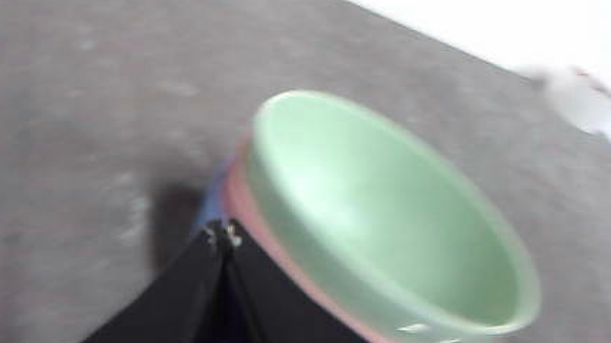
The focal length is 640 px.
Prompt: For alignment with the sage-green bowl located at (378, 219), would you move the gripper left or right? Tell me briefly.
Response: Right.

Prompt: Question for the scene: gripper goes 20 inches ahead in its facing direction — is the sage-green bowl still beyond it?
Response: no

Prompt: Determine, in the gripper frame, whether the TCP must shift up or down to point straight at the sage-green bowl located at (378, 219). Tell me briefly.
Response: Move the gripper down.

